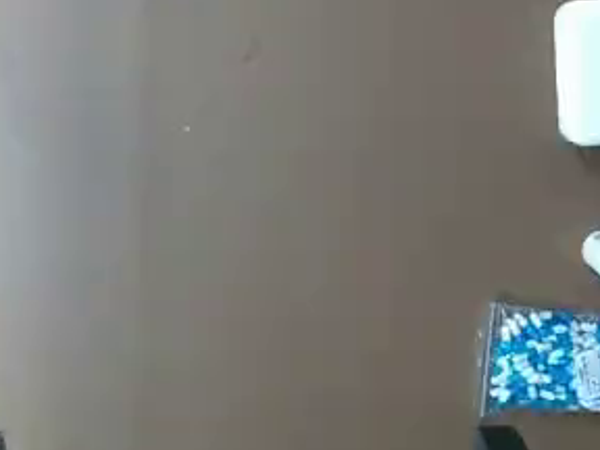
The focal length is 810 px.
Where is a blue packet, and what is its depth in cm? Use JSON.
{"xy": [551, 359], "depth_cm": 64.7}
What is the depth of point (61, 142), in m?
0.632
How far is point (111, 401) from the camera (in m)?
0.663
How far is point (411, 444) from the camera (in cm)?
66.8
